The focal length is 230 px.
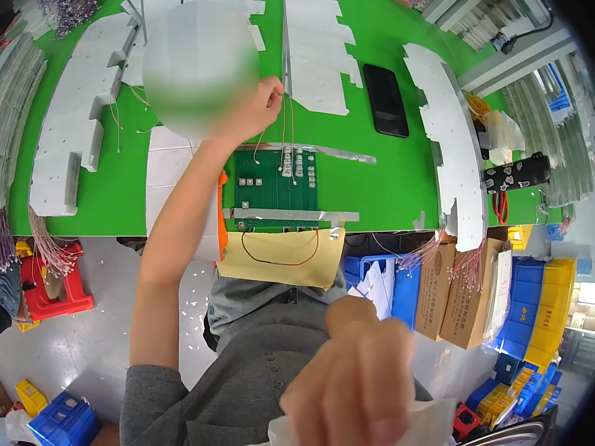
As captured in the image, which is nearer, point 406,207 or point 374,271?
point 406,207

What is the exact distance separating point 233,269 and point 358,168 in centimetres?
26.1

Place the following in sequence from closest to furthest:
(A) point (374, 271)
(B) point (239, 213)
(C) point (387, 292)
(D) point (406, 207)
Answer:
(B) point (239, 213), (D) point (406, 207), (A) point (374, 271), (C) point (387, 292)

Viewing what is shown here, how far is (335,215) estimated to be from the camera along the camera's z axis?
342mm

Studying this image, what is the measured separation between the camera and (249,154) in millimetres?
316

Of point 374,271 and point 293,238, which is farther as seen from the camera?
point 374,271

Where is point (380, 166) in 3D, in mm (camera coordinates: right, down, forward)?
(145, -97, 369)

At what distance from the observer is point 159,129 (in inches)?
10.82

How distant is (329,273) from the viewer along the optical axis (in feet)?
1.245

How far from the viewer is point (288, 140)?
329 mm

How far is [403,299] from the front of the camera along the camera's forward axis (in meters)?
1.062

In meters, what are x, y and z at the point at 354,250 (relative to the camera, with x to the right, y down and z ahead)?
(0.287, 0.138, 1.118)

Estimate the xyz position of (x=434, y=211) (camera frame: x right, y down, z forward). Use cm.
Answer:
(27.1, -2.4, 39.2)

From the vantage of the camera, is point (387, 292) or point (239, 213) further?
point (387, 292)

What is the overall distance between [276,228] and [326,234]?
75 mm

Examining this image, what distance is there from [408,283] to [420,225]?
0.802 metres

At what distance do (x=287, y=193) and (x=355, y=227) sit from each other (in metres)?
0.118

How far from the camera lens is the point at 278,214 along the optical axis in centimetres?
31.8

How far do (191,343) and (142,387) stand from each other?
0.973 meters

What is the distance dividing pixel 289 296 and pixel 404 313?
907 millimetres

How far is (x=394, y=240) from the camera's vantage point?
1210mm

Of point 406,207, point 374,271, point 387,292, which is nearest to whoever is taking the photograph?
point 406,207

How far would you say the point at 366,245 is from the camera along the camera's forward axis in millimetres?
1136
